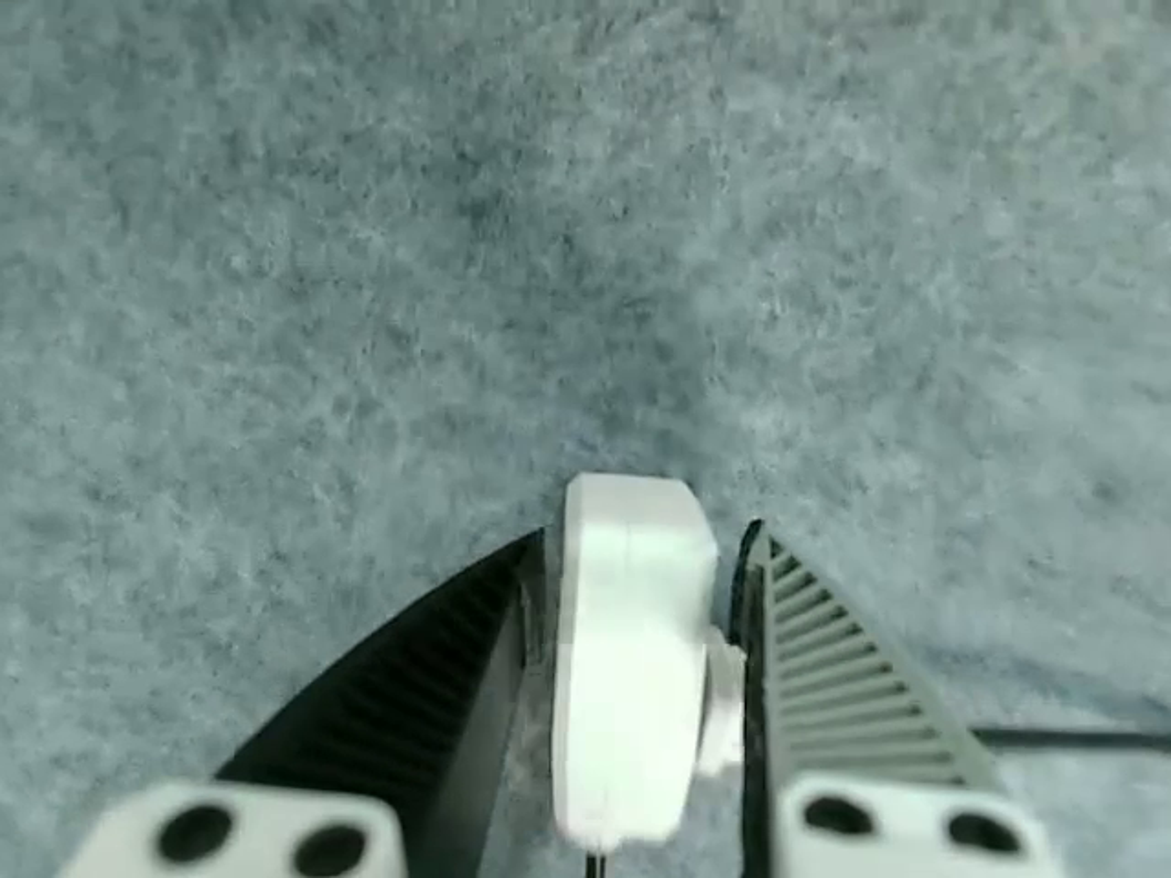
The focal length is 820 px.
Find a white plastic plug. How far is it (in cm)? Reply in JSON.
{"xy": [633, 677], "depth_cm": 11.2}
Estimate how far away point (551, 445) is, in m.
0.132
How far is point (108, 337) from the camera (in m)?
0.135
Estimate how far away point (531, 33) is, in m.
0.119
